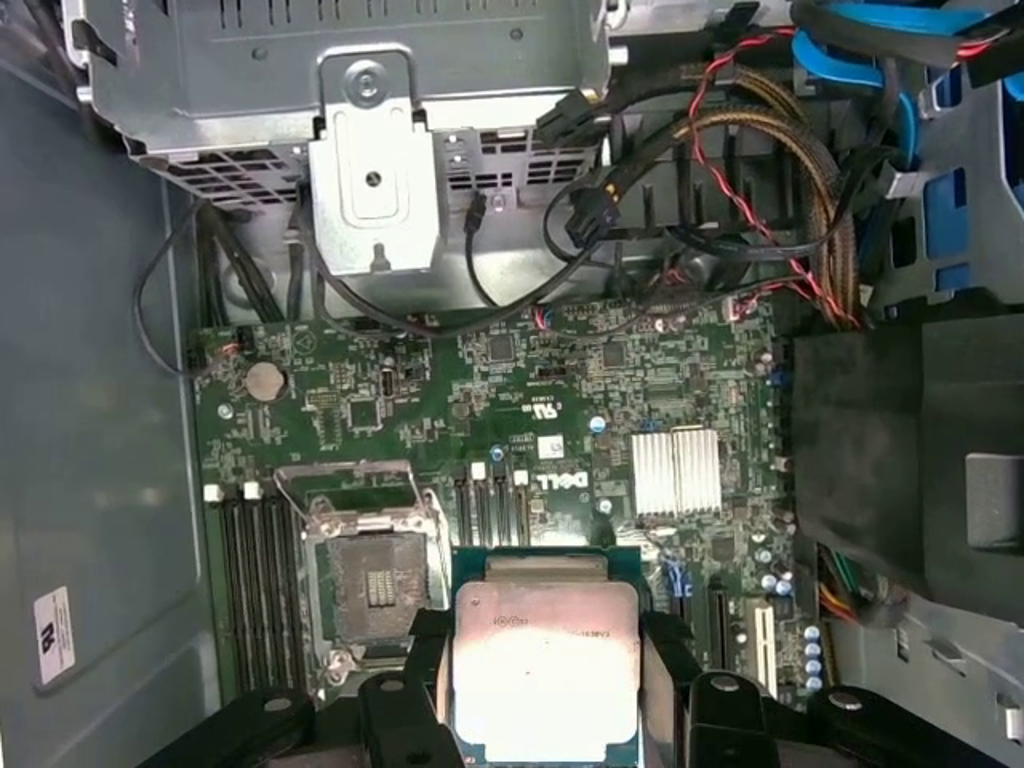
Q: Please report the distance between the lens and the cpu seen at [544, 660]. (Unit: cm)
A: 14.1 cm.
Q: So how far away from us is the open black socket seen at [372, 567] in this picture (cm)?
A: 33.2 cm.
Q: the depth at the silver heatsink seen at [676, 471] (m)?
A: 0.326 m.
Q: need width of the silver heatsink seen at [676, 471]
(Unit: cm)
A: 4.4 cm.
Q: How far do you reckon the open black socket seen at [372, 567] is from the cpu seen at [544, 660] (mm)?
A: 210 mm.
